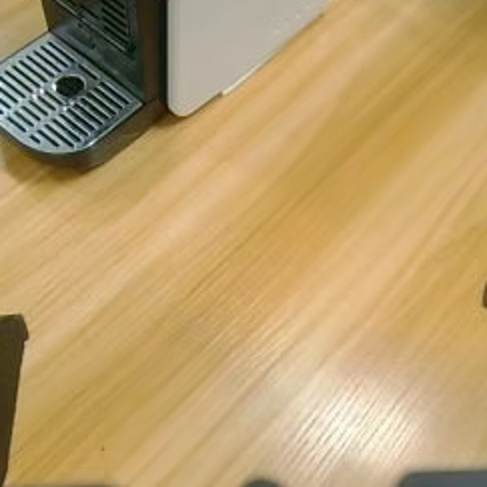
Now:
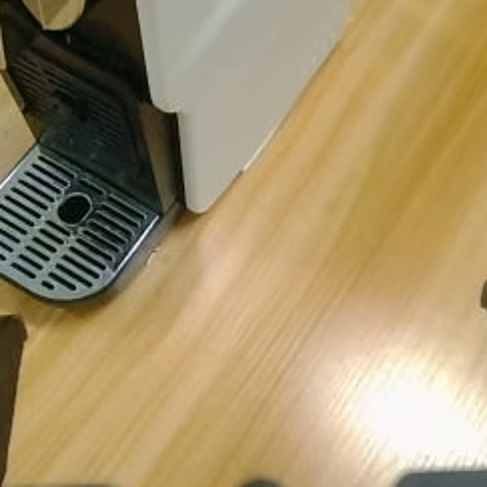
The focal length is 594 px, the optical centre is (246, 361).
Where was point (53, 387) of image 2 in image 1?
[23, 231]
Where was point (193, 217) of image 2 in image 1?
[173, 120]
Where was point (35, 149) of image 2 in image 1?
[46, 35]
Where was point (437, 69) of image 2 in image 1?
[403, 49]
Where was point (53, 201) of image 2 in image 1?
[53, 76]
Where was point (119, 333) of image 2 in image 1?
[90, 199]
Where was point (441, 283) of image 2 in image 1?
[379, 210]
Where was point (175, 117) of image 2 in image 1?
out of view
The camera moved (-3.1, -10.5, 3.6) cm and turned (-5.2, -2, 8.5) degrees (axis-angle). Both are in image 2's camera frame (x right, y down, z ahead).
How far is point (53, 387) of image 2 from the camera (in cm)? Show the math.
Match in image 1: (23, 231)
Lens distortion: small
With the camera's turn undone = (23, 231) rotated by (5.2, 2, -8.5) degrees = (21, 209)
Shift in y = 209 - 387 = -178 px
Pixels from centre = 209 - 361 = -152 px
Depth = (focal length * move down - pixels from centre * move ahead) / shift = (594 * (-10.5) - (-152) * 3.6) / (-178) = (-6237 - (-547.2)) / (-178) = -5689.8 / (-178) = 32.0 cm
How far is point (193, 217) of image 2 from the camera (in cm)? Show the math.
Match in image 1: (173, 120)
Lens distortion: small
With the camera's turn undone = (173, 120) rotated by (5.2, 2, -8.5) degrees = (151, 69)
Shift in y = 69 - 217 = -148 px
Pixels from centre = 69 - 361 = -292 px
Depth = (focal length * move down - pixels from centre * move ahead) / shift = (594 * (-10.5) - (-292) * 3.6) / (-148) = (-6237 - (-1051.2)) / (-148) = -5185.8 / (-148) = 35.0 cm
